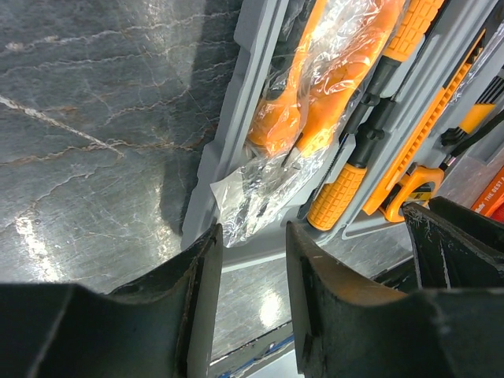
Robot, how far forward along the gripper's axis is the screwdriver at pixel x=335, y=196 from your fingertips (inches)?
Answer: 1.7in
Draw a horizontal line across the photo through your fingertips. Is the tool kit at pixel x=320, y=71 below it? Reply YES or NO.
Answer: NO
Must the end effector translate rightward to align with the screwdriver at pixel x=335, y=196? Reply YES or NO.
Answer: YES
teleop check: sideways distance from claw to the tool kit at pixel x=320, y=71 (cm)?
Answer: Right by 2.9cm
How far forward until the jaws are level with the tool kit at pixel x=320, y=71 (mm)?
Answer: 37mm
